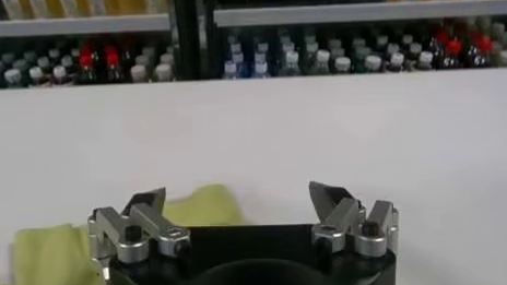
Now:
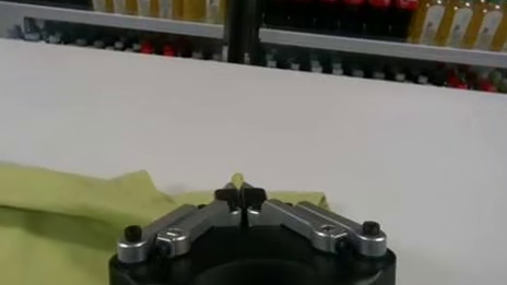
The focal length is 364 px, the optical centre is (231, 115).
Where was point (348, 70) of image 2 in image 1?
[323, 42]
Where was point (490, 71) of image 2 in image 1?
[479, 17]
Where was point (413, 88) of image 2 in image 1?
[426, 78]
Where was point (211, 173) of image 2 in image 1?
out of view
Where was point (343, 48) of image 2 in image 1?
[315, 19]
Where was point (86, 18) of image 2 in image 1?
[4, 29]
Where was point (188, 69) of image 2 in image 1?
[115, 102]
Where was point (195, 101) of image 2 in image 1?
[122, 163]
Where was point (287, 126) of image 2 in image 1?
[267, 188]
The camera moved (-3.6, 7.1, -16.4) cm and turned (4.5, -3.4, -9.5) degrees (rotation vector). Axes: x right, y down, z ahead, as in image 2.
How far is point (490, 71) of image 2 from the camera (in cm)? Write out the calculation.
In image 1: (479, 17)
Lens distortion: small
Without the rotation = (479, 17) rotated by (-4.5, 3.4, 9.5) degrees = (519, 88)
Disparity in x = 519 − 490 = 29 px
Pixels from centre = 519 − 231 = 288 px
Depth = (focal length × move right − pixels from centre × move ahead) ÷ disparity = (364 × (-3.6) − 288 × (-16.4)) ÷ 29 = (-1310.4 − (-4723.2)) ÷ 29 = 3412.8 ÷ 29 = 117.7 cm
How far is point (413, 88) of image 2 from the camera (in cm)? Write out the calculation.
In image 1: (426, 78)
Lens distortion: small
Without the rotation = (426, 78) rotated by (-4.5, 3.4, 9.5) degrees = (456, 141)
Disparity in y = 141 − 88 = 53 px
Pixels from centre = 141 − 115 = 26 px
Depth = (focal length × move down − pixels from centre × move ahead) ÷ disparity = (364 × 7.1 − 26 × (-16.4)) ÷ 53 = (2584.4 − (-426.4)) ÷ 53 = 3010.8 ÷ 53 = 56.8 cm
